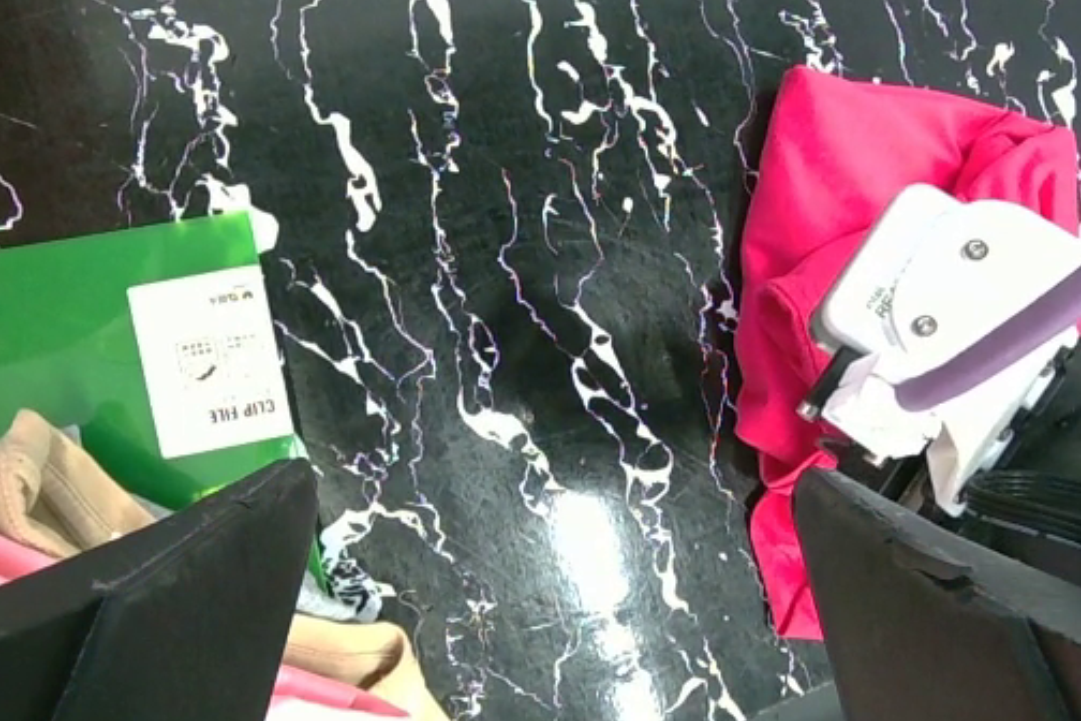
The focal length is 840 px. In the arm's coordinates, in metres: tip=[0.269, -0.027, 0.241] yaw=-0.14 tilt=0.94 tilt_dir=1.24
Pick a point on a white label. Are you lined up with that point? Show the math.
White label: pixel (206, 337)
Going straight down, the gripper lands at: (429, 446)
Error right in the image ≈ -0.092 m
Error up in the image ≈ 0.044 m
Image right, in the arm's axes = (cos(yaw), sin(yaw)) = (cos(-0.14), sin(-0.14)) = (0.990, -0.140)
Image up, in the arm's axes = (-sin(yaw), cos(yaw)) = (0.140, 0.990)
Move = error right × image right + error up × image up = -0.092 × (0.990, -0.140) + 0.044 × (0.140, 0.990) = (-0.085, 0.056) m
Target = tip + move = (0.269, -0.027) + (-0.085, 0.056) = (0.184, 0.029) m
Length of the move = √((-0.085)² + 0.056²) = 0.102 m
Lined up (within 0.02 m)? 0.102 ≥ 0.02, so no
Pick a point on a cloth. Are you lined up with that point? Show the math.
Cloth: pixel (850, 144)
Going straight down, the gripper lands at: (429, 446)
Error right in the image ≈ 0.193 m
Error up in the image ≈ 0.144 m
Image right, in the arm's axes = (cos(yaw), sin(yaw)) = (cos(-0.14), sin(-0.14)) = (0.990, -0.140)
Image up, in the arm's axes = (-sin(yaw), cos(yaw)) = (0.140, 0.990)
Move = error right × image right + error up × image up = 0.193 × (0.990, -0.140) + 0.144 × (0.140, 0.990) = (0.211, 0.116) m
Target = tip + move = (0.269, -0.027) + (0.211, 0.116) = (0.480, 0.089) m
Length of the move = √(0.211² + 0.116²) = 0.241 m
Lined up (within 0.02 m)? 0.241 ≥ 0.02, so no
